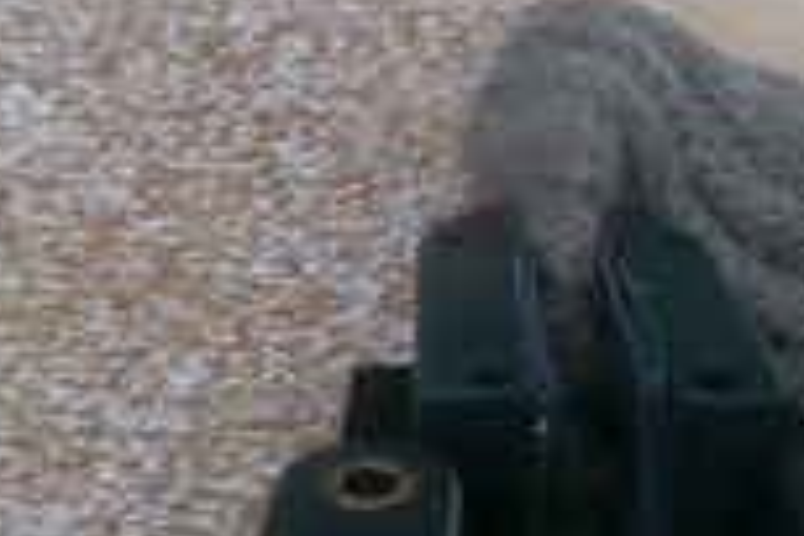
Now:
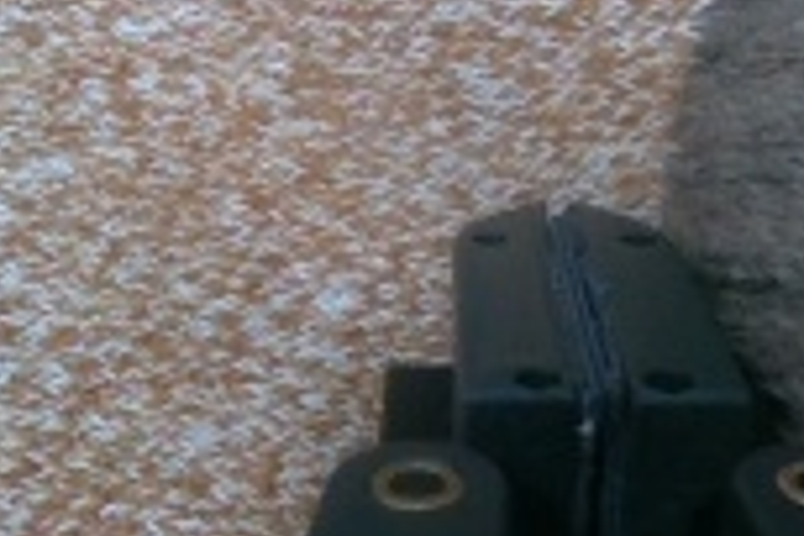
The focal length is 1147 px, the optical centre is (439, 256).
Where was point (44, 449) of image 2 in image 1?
moved
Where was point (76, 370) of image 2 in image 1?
moved
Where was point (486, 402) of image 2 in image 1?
on the gripper
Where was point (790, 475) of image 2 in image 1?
on the gripper
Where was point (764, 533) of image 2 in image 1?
on the gripper
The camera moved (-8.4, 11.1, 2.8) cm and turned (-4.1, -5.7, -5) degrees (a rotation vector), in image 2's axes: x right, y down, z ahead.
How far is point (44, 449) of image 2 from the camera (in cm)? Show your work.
Match in image 1: it moved, so can't triangulate
Estimated depth ≈ 10.1 cm
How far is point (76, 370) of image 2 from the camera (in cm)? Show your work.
Match in image 1: it moved, so can't triangulate
Estimated depth ≈ 10.5 cm
